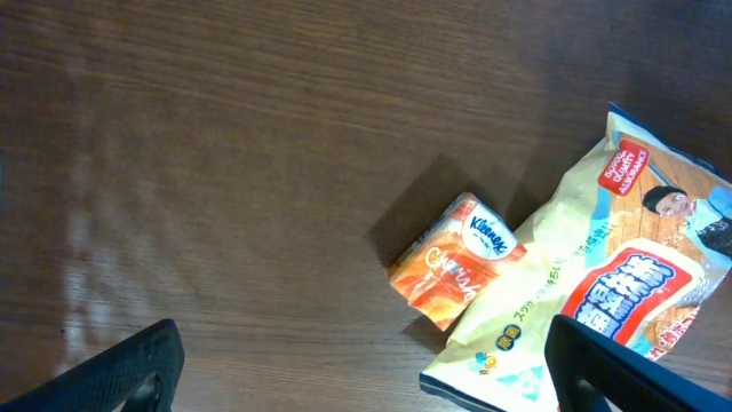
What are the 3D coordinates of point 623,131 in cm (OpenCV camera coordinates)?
(13.8, -4.1, 19.8)

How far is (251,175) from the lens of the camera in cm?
24.1

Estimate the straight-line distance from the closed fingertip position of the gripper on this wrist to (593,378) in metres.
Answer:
0.051

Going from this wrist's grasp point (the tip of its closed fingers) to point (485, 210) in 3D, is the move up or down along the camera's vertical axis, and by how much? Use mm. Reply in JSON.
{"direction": "up", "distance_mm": 32}

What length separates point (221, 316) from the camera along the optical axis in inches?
10.21

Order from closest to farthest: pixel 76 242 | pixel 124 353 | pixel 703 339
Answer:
pixel 124 353, pixel 76 242, pixel 703 339

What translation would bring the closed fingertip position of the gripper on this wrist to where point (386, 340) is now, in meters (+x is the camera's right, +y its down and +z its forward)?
(0.015, 0.063, 0.174)

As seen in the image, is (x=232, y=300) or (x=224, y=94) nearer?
(x=224, y=94)

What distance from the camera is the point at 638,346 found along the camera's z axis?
0.235m

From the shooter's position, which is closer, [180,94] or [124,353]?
[124,353]

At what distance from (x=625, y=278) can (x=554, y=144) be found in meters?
0.095

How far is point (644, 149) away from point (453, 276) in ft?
0.405

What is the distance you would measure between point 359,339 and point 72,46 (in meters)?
0.262

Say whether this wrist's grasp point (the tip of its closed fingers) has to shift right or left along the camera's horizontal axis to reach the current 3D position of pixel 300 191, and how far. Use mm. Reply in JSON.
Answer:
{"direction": "left", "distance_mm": 43}

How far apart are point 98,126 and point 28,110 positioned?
0.042 metres

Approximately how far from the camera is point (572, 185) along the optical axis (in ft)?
0.726

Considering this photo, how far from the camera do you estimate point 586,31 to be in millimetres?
233

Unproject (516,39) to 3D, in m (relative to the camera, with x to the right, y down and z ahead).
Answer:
(0.094, -0.105, 0.232)

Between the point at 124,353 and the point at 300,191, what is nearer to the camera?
the point at 124,353

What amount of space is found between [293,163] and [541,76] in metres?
0.169

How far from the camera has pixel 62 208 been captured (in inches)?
9.41

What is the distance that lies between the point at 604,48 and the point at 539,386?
0.224 metres

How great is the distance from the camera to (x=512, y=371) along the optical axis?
0.243 metres

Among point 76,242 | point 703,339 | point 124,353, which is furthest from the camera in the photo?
point 703,339

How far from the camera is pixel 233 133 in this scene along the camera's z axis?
235mm

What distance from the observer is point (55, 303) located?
25.2cm

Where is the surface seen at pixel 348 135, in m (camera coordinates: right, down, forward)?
(-0.012, -0.045, 0.239)
